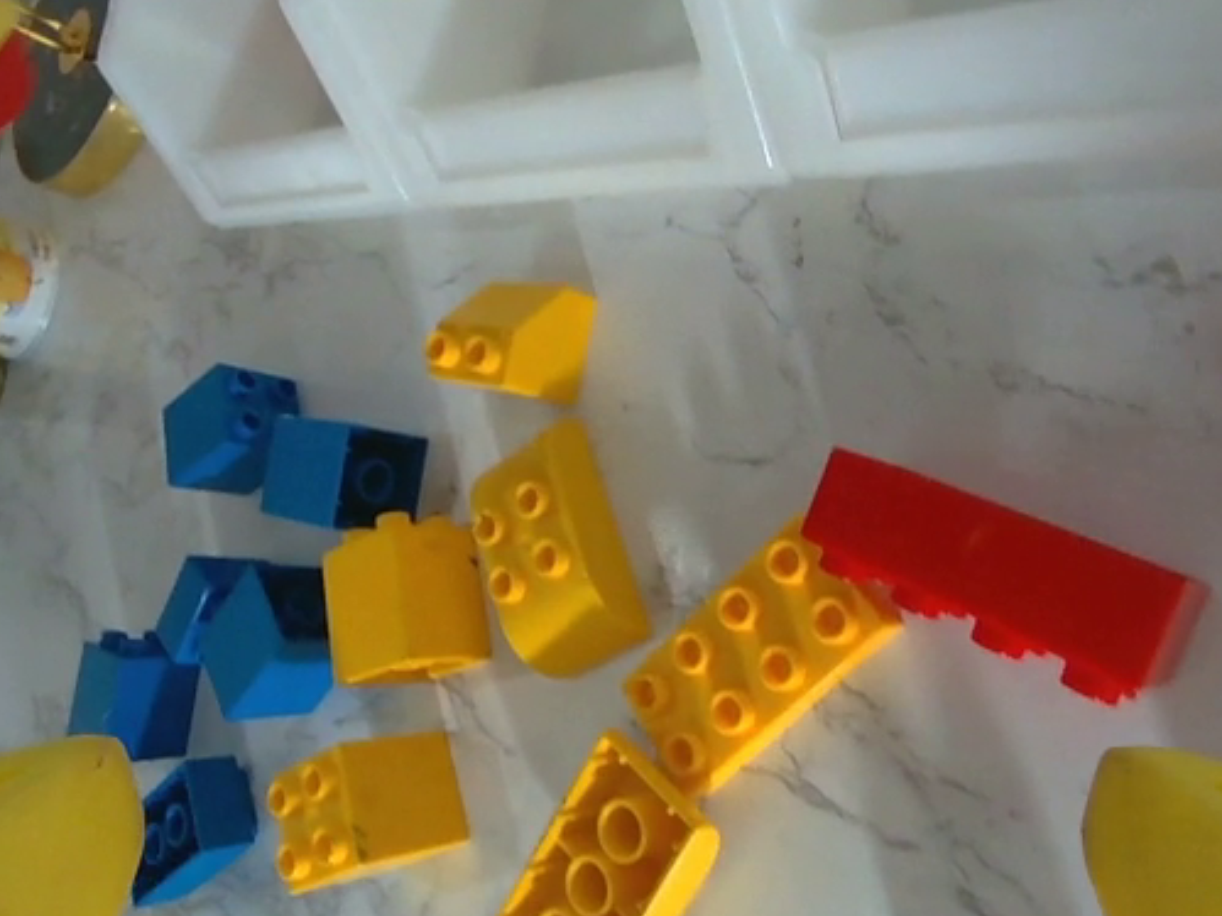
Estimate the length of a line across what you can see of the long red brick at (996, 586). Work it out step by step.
True span ≈ 2.4 cm
Endpoints: (976, 640), (1023, 516)
Span in pixels = √((1023 - 976)² + (640 - 516)²) = 133 px
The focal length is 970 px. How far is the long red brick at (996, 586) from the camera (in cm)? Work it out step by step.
Depth = focal length · true span / span in pixels = 970 · 2.4 / 133 = 17.5 cm
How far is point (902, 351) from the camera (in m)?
0.21
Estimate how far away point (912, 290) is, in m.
0.21
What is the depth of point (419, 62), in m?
0.25
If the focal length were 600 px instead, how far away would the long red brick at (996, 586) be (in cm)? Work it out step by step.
Depth = focal length · true span / span in pixels = 600 · 2.4 / 133 = 10.8 cm
